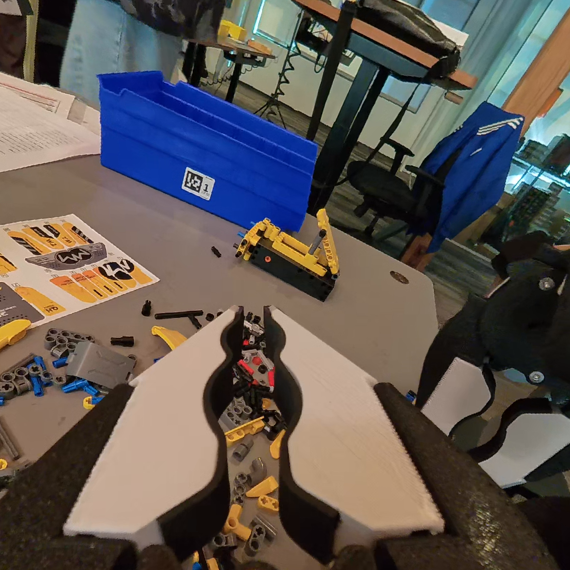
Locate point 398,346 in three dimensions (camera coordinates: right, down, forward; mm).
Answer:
(131, 79, 459)

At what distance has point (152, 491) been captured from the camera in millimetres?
62

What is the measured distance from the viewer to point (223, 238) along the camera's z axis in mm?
504

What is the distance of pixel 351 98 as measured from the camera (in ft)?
5.683

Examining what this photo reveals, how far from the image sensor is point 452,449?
0.251 feet

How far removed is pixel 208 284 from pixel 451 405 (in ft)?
0.879

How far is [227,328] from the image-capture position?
0.117 meters

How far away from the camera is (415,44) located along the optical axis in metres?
1.598

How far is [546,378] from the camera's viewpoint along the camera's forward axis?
185mm

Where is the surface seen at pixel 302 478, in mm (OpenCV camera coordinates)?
(3, 37, 67)

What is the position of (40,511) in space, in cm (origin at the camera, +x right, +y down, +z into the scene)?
(-4.2, 3.9, 5.7)

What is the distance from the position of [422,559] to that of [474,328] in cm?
16.3

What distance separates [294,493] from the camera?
0.213 ft

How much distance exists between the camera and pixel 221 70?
504.5cm
